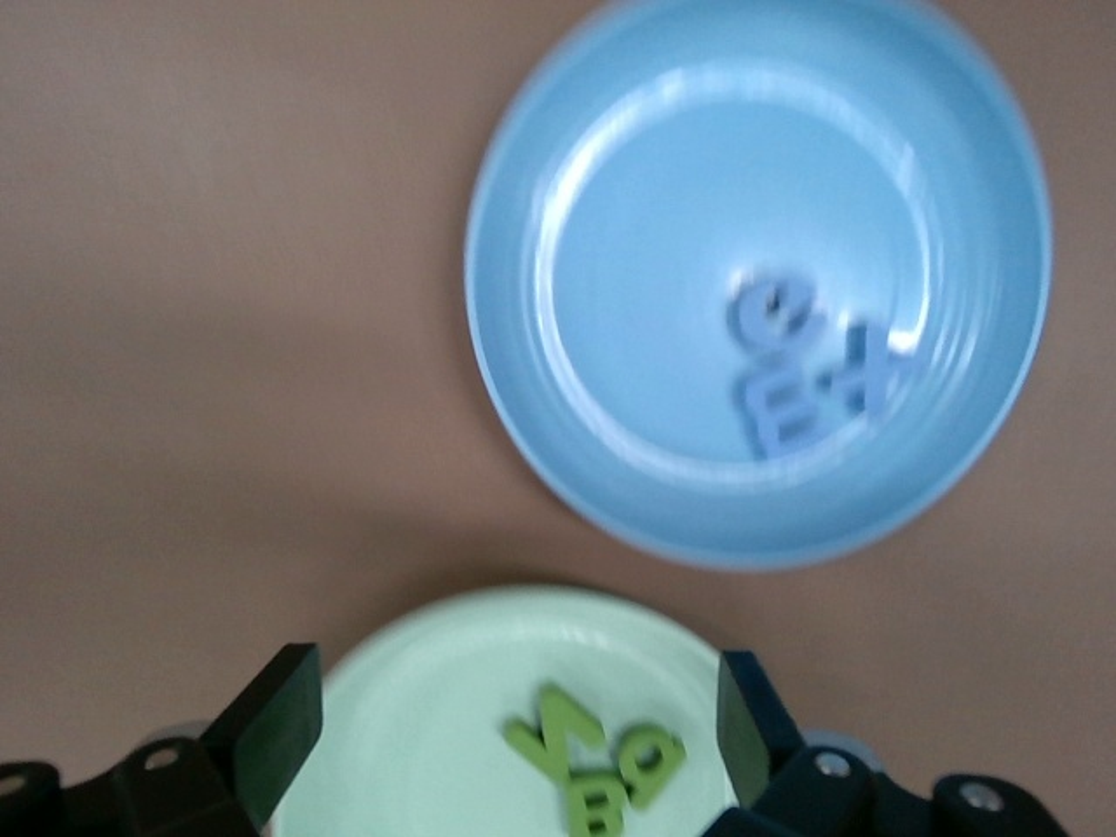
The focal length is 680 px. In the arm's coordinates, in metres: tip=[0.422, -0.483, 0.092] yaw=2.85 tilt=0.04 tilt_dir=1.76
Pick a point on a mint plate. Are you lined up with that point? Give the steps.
Mint plate: at (419, 715)
Spot straight below the gripper: (532, 554)
Offset right in the image: about -0.046 m
Offset up in the image: about -0.064 m
Image right, in the arm's axes = (cos(yaw), sin(yaw)) = (cos(2.85), sin(2.85)) = (-0.958, 0.287)
Image up, in the arm's axes = (-sin(yaw), cos(yaw)) = (-0.287, -0.958)
Move = offset right * image right + offset up * image up = -0.046 * (-0.958, 0.287) + (-0.064) * (-0.287, -0.958) = (0.062, 0.048) m
Goal = tip + move = (0.422, -0.483) + (0.062, 0.048) = (0.484, -0.435) m
Length of the move = sqrt(0.062^2 + 0.048^2) = 0.078 m
Lined up (within 0.02 m)? 0.078 >= 0.02, so no
